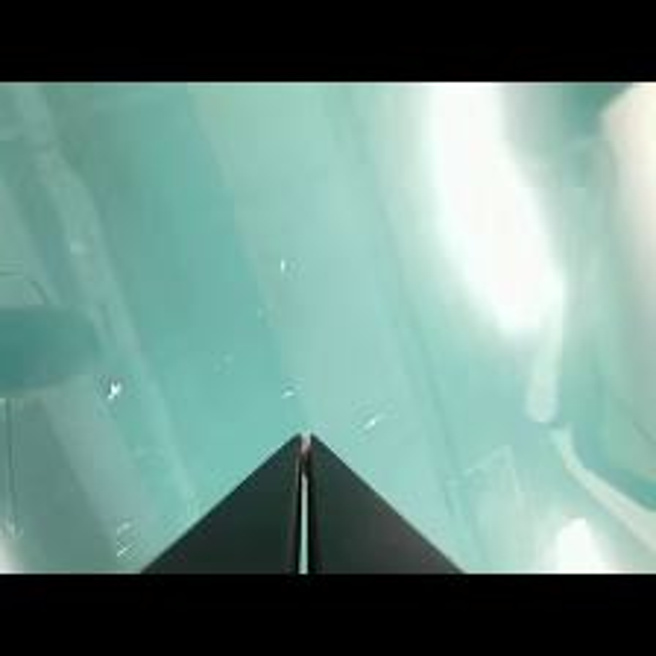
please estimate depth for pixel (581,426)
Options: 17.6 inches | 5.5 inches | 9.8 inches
17.6 inches
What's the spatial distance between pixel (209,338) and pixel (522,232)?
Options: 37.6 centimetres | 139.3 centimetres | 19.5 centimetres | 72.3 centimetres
19.5 centimetres
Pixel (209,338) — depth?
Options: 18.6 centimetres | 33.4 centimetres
33.4 centimetres
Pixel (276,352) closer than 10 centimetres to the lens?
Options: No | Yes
No
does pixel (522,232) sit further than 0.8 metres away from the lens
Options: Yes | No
No
